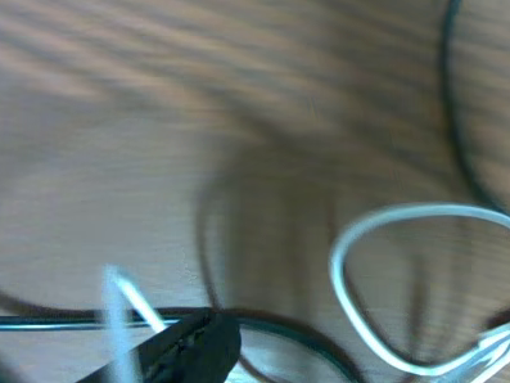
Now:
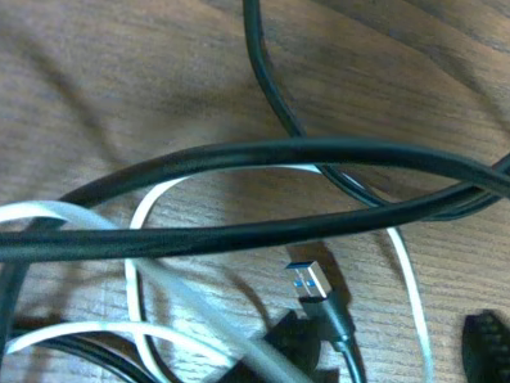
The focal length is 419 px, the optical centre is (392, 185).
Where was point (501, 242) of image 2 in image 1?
out of view
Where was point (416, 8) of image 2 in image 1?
out of view
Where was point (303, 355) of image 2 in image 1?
on the gripper
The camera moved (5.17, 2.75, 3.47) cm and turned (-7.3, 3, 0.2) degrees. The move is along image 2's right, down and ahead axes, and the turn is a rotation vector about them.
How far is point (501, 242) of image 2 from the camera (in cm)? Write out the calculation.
Same point in image 1: out of view, so can't triangulate
Estimated depth ≈ 16.8 cm
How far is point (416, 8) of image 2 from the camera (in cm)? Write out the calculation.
Same point in image 1: out of view, so can't triangulate
Estimated depth ≈ 15.6 cm
